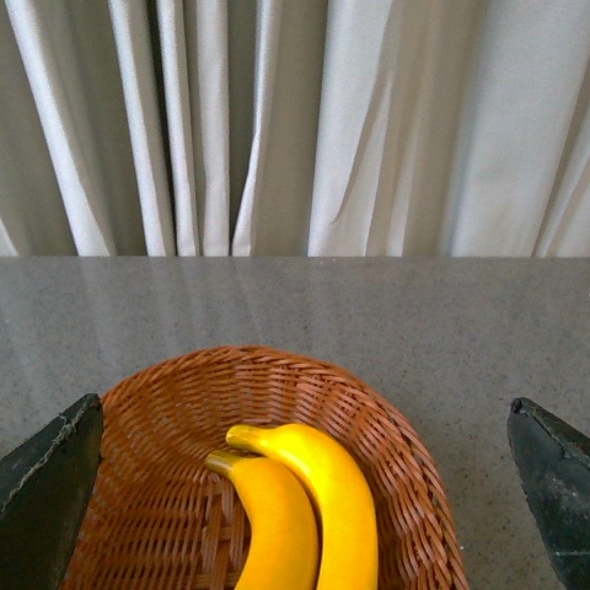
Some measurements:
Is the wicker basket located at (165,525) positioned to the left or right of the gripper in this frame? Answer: left
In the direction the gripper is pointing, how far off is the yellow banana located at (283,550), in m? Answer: 0.082 m
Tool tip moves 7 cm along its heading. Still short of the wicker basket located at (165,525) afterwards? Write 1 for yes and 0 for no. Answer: 1
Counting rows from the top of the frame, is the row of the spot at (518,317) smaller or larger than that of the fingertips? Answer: smaller
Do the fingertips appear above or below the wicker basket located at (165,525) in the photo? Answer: above
